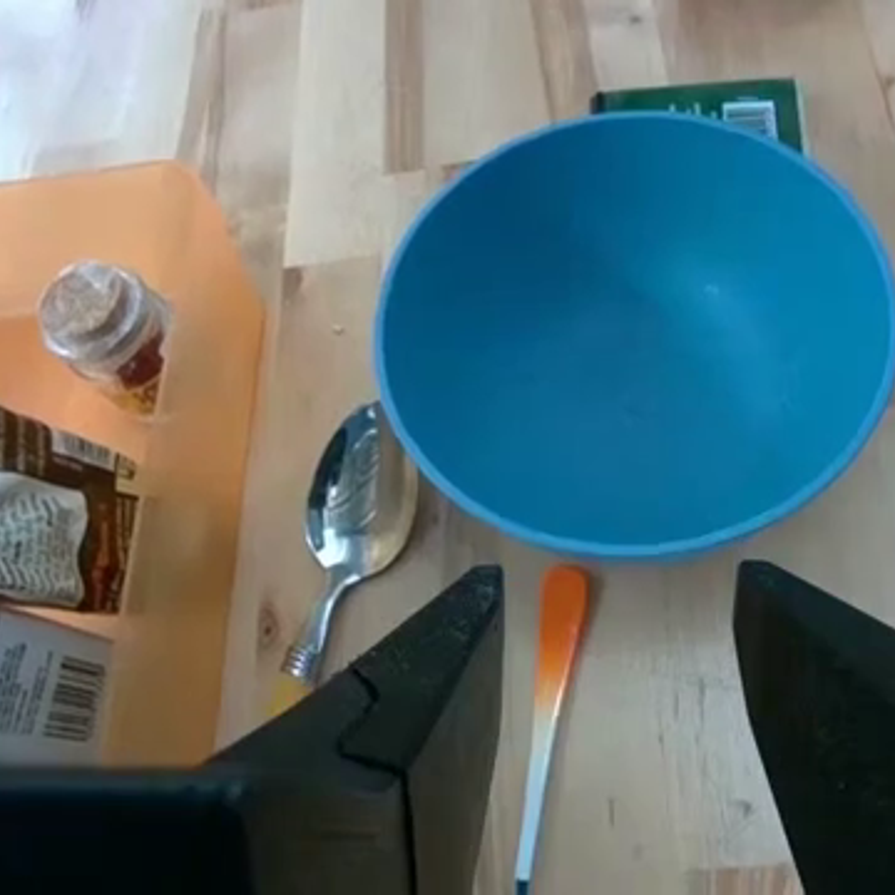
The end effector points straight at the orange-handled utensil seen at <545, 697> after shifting 1.1 cm to the left and 10.4 cm down.
